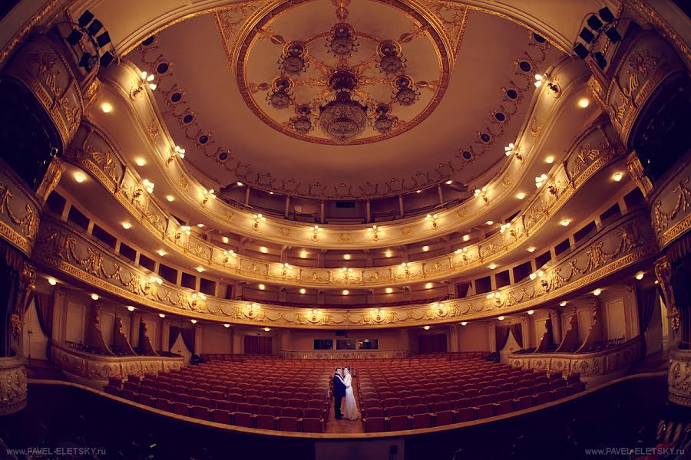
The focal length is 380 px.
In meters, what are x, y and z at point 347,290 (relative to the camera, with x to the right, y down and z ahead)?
(0.11, 3.64, 22.59)

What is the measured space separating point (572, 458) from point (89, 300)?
1300 cm

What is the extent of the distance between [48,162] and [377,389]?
304 inches

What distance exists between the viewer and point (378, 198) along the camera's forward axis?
23.1 metres

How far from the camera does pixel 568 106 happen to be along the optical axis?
392 inches

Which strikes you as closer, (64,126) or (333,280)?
(64,126)

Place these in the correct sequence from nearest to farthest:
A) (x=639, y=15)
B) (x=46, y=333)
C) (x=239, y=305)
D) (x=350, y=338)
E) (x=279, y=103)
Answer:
(x=639, y=15), (x=46, y=333), (x=279, y=103), (x=239, y=305), (x=350, y=338)

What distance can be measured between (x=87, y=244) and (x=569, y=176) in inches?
490

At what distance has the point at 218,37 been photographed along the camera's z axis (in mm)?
12758

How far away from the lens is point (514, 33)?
12141 mm

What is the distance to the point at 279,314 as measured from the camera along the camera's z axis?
19.3m

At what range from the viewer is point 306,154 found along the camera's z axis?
1975cm

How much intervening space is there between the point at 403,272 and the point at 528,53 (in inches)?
463

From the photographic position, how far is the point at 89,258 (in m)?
9.35

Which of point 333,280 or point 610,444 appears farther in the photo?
point 333,280

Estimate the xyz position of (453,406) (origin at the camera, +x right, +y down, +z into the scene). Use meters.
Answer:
(1.93, 3.17, 6.79)

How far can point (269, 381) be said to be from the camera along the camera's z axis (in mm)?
9945

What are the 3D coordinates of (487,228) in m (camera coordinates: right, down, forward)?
(7.24, -0.06, 19.28)

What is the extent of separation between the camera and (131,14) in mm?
6391

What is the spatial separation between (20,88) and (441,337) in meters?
20.0

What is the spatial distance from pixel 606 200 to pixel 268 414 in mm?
10603

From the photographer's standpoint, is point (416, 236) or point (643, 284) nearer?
point (643, 284)

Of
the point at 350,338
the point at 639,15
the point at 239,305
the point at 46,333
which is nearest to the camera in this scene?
the point at 639,15
